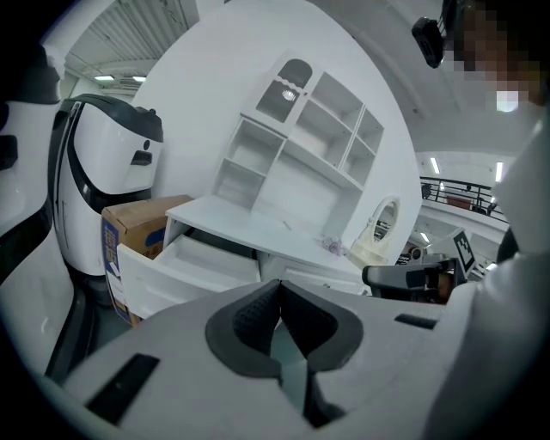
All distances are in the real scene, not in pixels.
point-to-point distance the spot at pixel (x=293, y=120)–the spot at pixel (x=324, y=284): 887 mm.
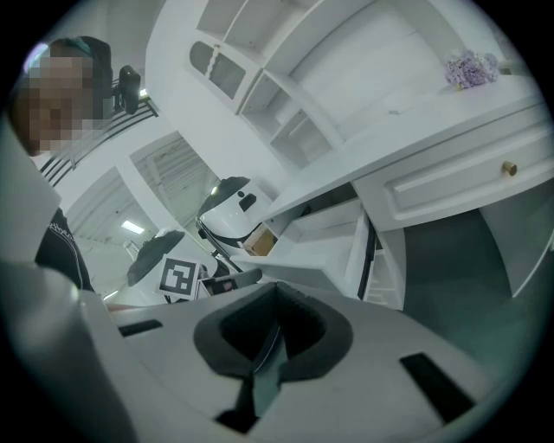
point-to-point distance the spot at pixel (x=387, y=163)–the spot at pixel (x=368, y=160): 39 mm.
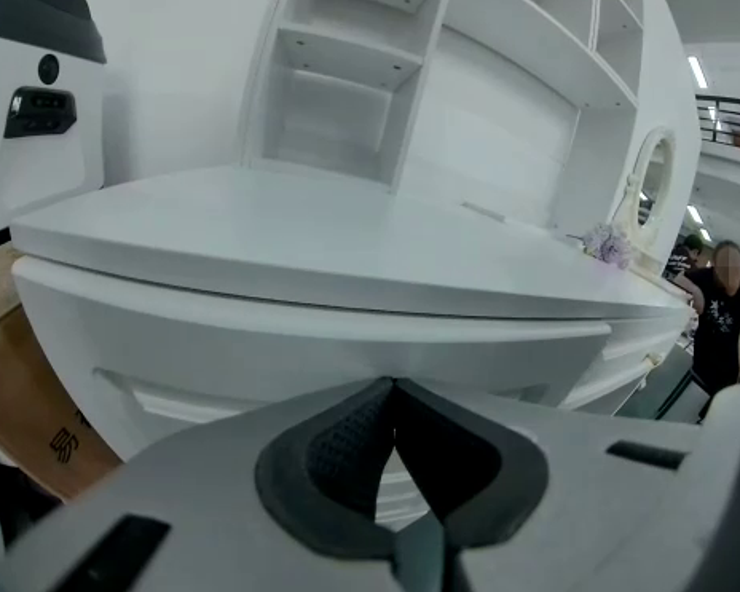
point-to-point distance the spot at pixel (x=319, y=213)–the spot at pixel (x=439, y=291): 111 mm.
